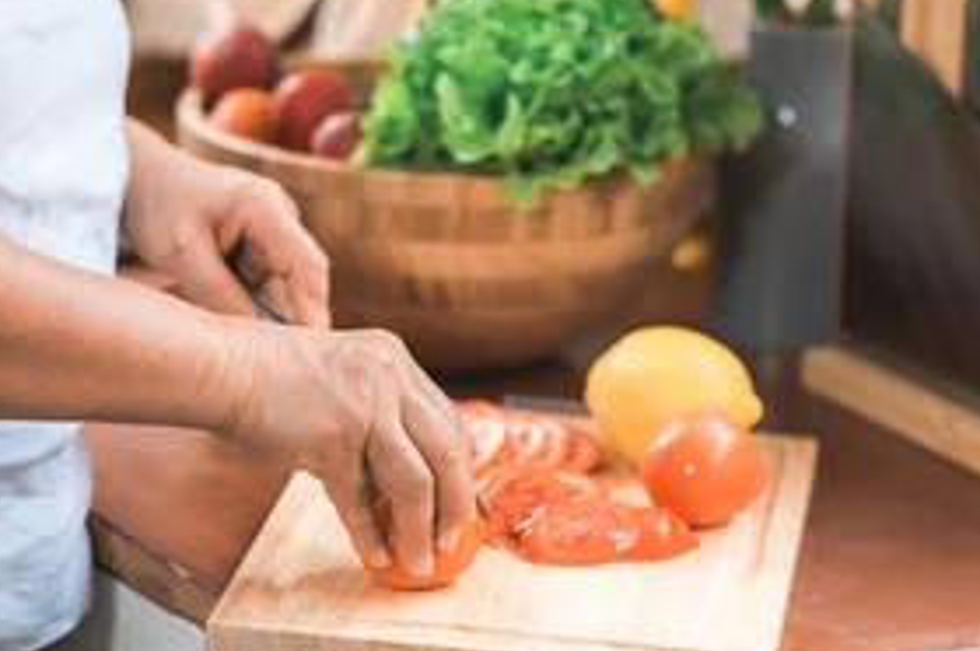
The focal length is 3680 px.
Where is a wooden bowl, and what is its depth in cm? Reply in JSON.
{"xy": [470, 250], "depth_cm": 196.2}
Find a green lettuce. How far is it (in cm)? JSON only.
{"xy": [551, 82], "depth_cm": 194.5}
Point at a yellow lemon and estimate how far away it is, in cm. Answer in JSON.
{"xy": [666, 386], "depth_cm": 185.5}
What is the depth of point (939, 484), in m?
1.896
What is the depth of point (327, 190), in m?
1.974
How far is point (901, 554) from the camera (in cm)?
180.7
